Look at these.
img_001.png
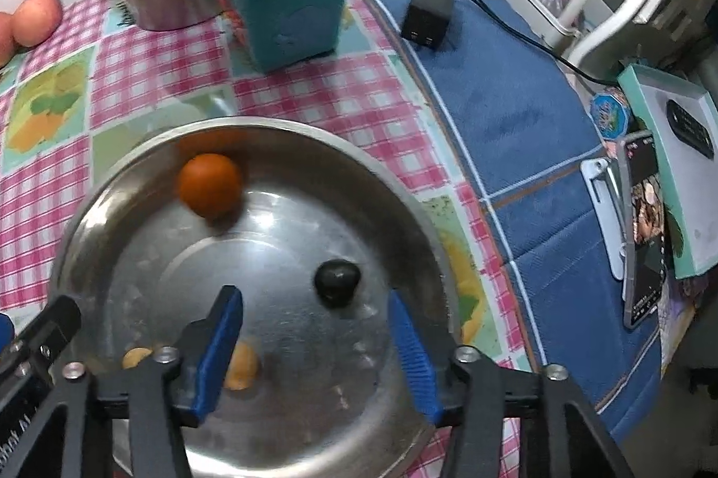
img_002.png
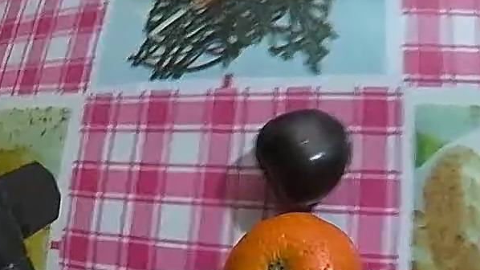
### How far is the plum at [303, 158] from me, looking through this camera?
0.139 m

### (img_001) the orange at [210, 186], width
0.036 m

